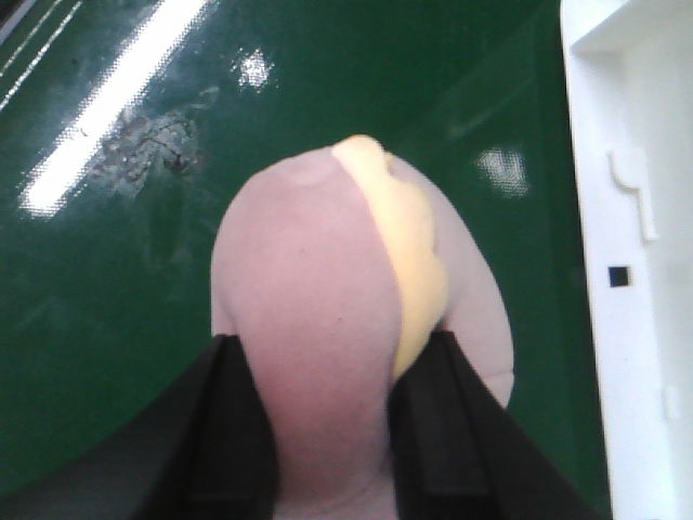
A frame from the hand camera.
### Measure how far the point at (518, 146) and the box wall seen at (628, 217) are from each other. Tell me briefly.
Roughly 5.1cm.

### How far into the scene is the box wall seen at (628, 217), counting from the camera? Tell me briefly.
17.9cm or so.

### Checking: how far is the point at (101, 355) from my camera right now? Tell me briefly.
About 19.5cm from the camera.

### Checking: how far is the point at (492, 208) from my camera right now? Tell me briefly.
19.8cm or so.

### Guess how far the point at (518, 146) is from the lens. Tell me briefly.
Depth: 21.3cm.

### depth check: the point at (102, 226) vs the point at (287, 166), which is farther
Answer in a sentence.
The point at (102, 226) sits farther back.

